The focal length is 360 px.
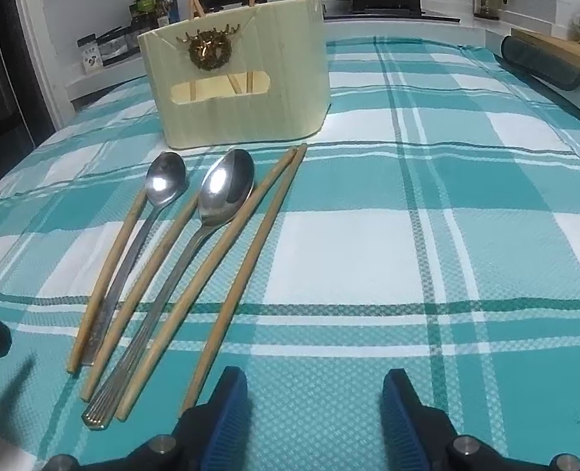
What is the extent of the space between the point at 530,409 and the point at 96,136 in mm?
548

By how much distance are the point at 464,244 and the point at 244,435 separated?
146 millimetres

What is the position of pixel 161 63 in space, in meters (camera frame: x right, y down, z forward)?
(-0.116, -0.156, 0.282)

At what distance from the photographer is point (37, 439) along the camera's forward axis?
11.7 centimetres

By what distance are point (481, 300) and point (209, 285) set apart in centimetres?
13.6

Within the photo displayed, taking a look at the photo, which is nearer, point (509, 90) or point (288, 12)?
point (288, 12)

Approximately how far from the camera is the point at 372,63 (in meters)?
0.522

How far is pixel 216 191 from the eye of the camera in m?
0.228

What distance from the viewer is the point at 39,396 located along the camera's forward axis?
137 millimetres

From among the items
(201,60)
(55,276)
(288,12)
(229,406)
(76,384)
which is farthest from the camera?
(201,60)

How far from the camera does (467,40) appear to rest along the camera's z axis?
1.977 feet

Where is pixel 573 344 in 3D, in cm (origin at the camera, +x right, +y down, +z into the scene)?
(12.7, 4.5, 11.8)

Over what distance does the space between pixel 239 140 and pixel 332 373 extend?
0.791 ft

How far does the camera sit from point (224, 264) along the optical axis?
0.637ft

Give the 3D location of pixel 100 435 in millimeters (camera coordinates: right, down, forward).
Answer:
(-83, 81, 120)

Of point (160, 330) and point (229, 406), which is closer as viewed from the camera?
point (229, 406)

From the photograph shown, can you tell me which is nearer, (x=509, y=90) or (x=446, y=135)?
(x=446, y=135)

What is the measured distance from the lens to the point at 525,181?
218mm

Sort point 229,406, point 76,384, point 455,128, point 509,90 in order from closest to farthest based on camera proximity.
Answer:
1. point 229,406
2. point 76,384
3. point 455,128
4. point 509,90

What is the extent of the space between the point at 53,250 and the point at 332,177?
0.221 meters

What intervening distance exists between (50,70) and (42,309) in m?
0.839

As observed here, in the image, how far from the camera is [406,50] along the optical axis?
59.5 cm

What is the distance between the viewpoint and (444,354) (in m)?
0.131
